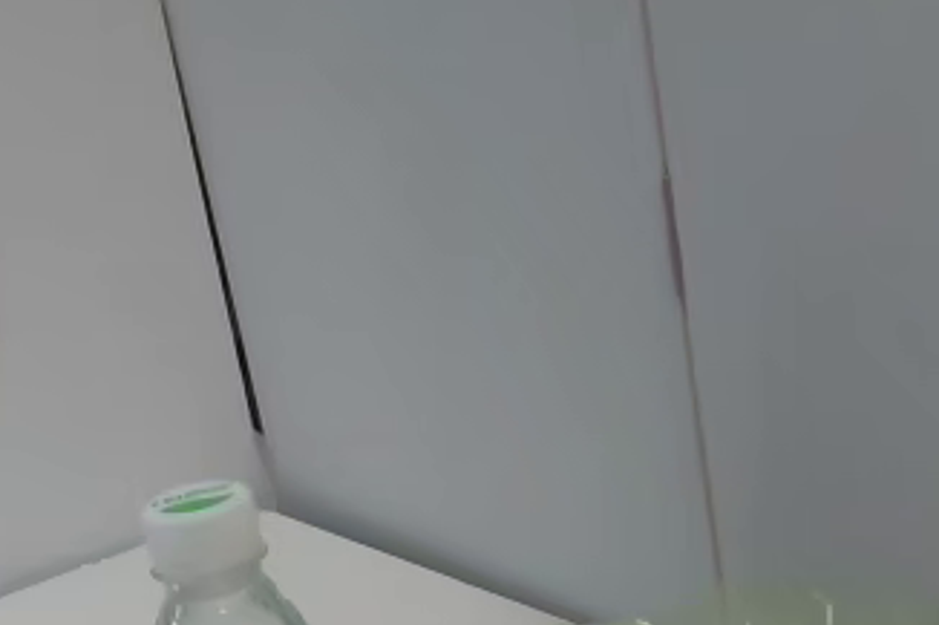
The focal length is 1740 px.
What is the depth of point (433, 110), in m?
0.760
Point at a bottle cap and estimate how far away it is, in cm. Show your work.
Location: (203, 531)
Edges: (149, 543), (258, 515)
Apparent size = √((258 - 149)² + (543 - 515)²) = 113 px
Real size ≈ 3.1 cm
Distance = focal length · real size / apparent size = 1740 · 3.1 / 113 = 47.7 cm
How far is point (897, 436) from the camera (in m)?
0.587
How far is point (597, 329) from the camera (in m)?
0.711
